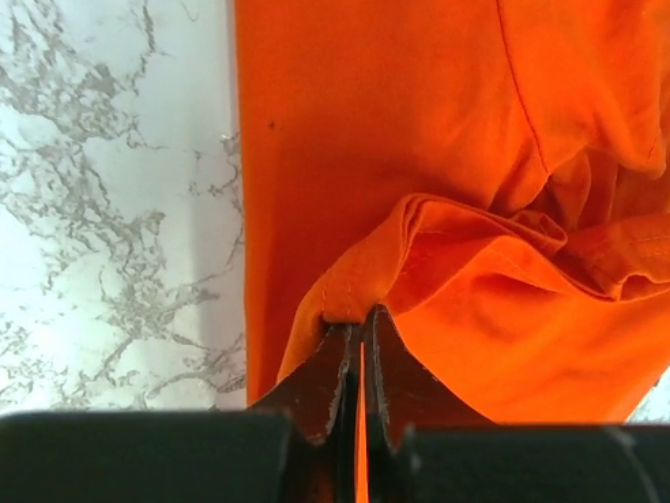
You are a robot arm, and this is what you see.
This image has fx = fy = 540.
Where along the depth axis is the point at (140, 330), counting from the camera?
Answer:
0.178 m
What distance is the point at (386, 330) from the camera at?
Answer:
0.121 m
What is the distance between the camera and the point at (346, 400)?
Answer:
0.085 m
